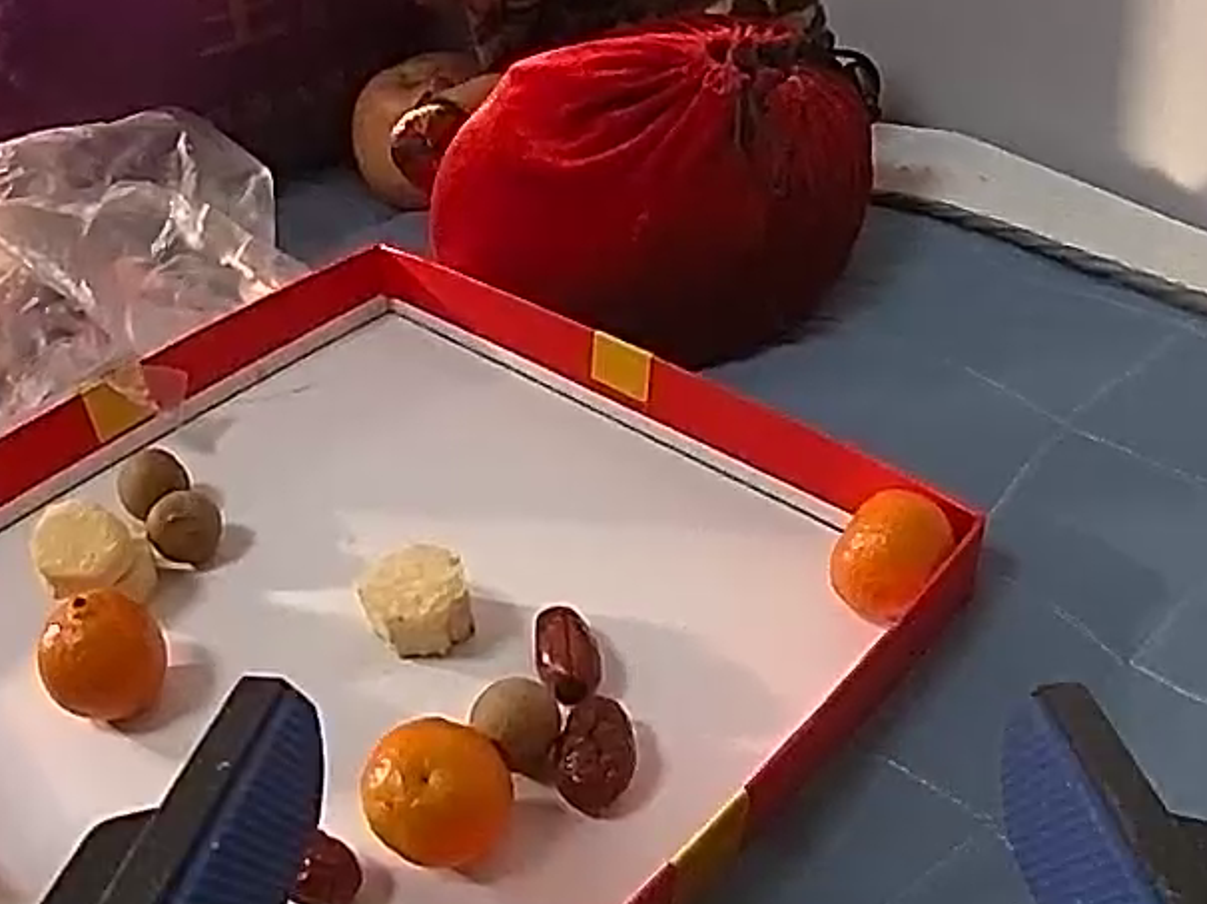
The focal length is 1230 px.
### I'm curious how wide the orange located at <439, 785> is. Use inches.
Looks like 1.3 in.

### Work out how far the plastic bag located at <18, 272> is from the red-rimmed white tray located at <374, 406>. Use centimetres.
It comes to 16.3 cm.

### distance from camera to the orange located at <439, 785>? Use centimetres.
I'd say 25.5 cm.

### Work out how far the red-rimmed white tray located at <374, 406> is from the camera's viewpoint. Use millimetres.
The red-rimmed white tray located at <374, 406> sits about 416 mm away.

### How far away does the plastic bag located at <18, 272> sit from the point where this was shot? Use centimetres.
That's 43.7 cm.

